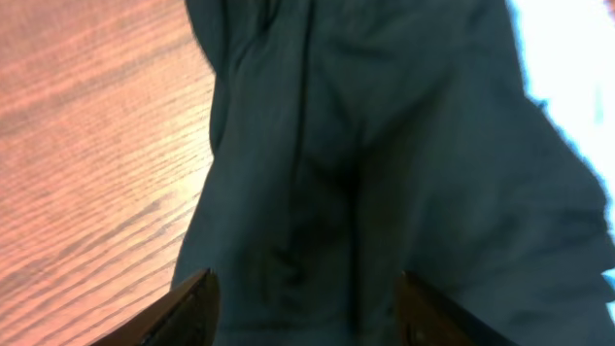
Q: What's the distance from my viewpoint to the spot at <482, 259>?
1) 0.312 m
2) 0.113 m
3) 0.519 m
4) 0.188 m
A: 4
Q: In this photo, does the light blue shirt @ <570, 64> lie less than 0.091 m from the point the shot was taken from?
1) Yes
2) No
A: 2
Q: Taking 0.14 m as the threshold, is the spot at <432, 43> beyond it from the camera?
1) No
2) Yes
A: 2
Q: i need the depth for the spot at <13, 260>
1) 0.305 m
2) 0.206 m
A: 2
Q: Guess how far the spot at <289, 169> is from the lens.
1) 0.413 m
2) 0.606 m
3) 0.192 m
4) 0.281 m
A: 3
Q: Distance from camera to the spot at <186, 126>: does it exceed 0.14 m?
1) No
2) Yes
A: 2
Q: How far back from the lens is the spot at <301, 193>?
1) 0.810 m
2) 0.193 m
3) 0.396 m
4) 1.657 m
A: 2
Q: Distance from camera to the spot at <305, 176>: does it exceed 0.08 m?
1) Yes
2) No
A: 1
